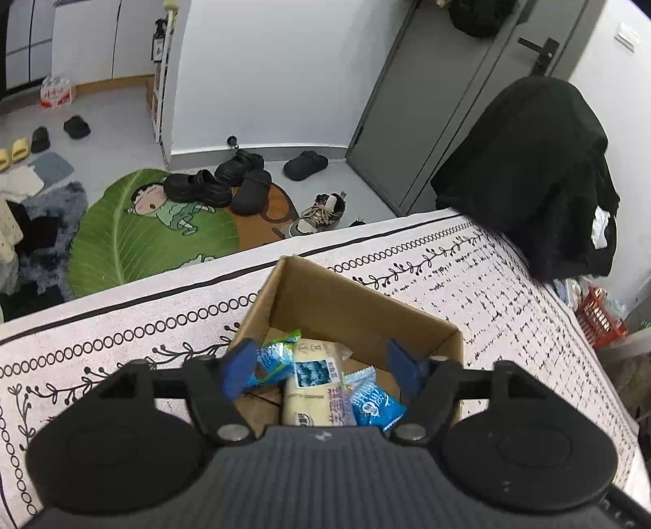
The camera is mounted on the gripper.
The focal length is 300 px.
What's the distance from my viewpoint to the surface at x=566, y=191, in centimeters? 38.7 cm.
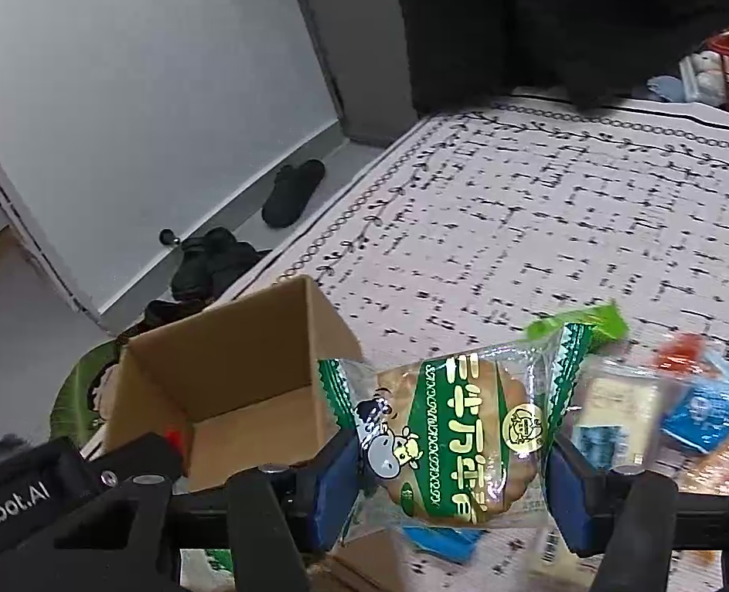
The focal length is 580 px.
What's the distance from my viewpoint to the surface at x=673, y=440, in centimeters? 27.3 cm.
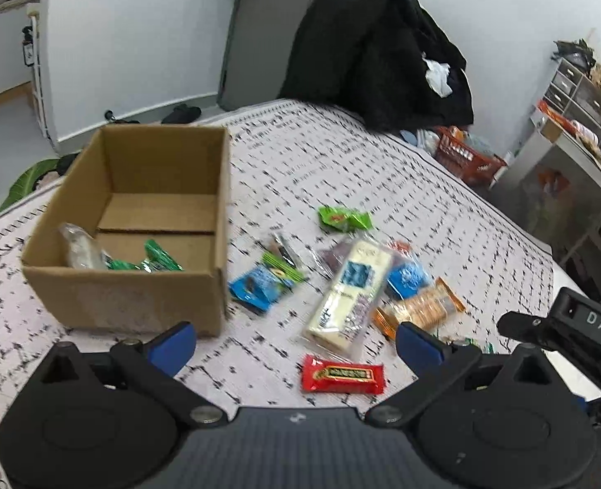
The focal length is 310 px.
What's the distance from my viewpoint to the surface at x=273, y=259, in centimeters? 30.1 cm.
